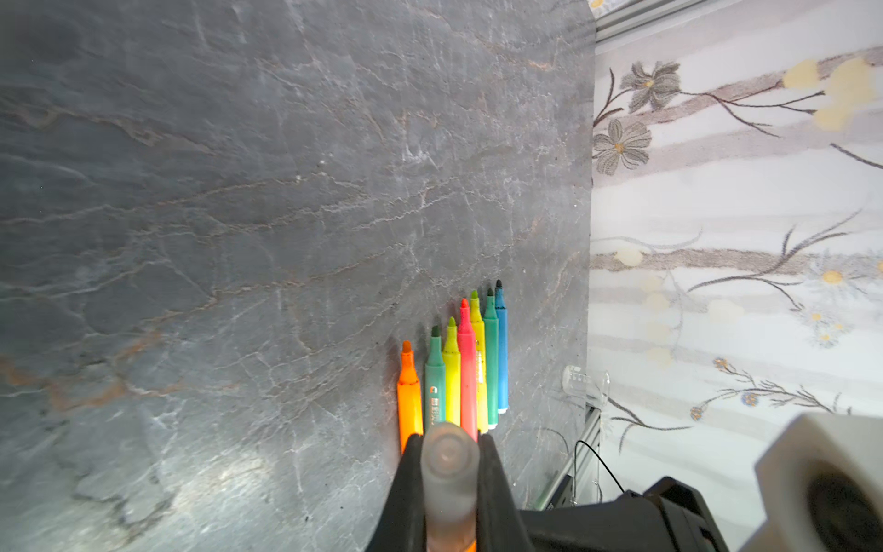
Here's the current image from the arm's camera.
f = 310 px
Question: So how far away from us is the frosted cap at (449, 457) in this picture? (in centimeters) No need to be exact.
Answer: Close to 8 cm.

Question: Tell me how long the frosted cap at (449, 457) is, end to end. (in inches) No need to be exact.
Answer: I make the frosted cap at (449, 457) about 1 in.

